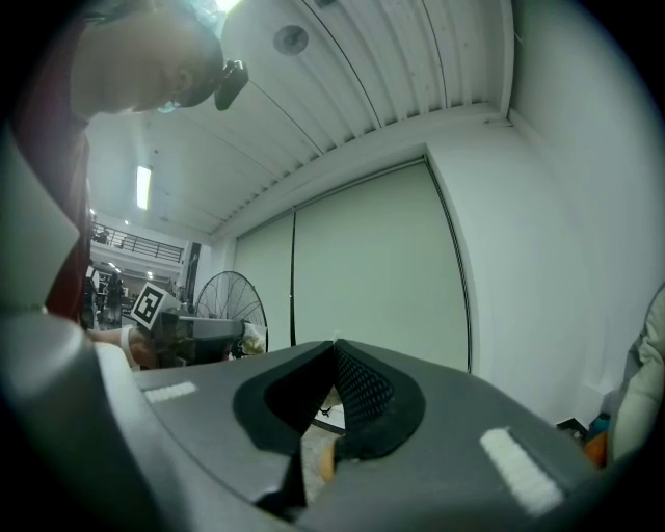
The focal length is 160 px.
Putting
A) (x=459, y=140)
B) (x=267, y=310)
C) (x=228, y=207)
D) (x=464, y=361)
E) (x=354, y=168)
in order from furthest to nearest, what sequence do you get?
(x=228, y=207), (x=267, y=310), (x=354, y=168), (x=459, y=140), (x=464, y=361)

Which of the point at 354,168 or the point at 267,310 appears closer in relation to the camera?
the point at 354,168

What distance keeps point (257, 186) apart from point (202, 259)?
3389 mm

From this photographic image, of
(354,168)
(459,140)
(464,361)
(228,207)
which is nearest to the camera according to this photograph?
(464,361)

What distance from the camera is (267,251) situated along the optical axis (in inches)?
90.42

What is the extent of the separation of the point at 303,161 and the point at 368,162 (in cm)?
83.4

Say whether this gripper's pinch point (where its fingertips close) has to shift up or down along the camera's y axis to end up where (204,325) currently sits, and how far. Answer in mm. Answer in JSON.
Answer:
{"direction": "down", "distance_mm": 38}

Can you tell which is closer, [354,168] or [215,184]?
[354,168]

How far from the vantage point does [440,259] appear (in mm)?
1109

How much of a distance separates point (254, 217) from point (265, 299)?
1378mm

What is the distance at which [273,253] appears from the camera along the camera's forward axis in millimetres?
2207

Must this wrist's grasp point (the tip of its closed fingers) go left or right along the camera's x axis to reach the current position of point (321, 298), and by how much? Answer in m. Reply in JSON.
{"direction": "left", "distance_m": 0.138}

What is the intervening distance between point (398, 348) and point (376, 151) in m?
1.849

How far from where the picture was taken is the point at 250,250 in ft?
8.511

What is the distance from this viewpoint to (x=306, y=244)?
188.5 cm

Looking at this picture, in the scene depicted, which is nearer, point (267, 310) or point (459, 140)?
point (459, 140)

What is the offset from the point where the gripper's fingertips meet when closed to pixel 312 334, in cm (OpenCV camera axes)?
(-24.0, 70.3, 146.6)

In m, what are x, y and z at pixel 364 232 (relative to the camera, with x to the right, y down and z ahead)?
(0.283, -0.304, 1.514)

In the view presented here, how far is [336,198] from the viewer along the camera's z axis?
179.5 cm

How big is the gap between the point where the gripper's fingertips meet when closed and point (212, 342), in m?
0.204

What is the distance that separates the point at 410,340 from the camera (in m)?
1.093

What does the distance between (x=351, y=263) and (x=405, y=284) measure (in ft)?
1.772

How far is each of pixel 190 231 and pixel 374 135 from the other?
4230 mm

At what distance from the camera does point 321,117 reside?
1209 mm

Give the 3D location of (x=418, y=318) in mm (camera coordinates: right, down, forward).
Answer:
(645, 433, 1103)

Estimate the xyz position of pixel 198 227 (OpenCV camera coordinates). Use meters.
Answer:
(-3.188, -0.842, 2.936)

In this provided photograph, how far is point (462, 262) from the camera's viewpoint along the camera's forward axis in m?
0.992
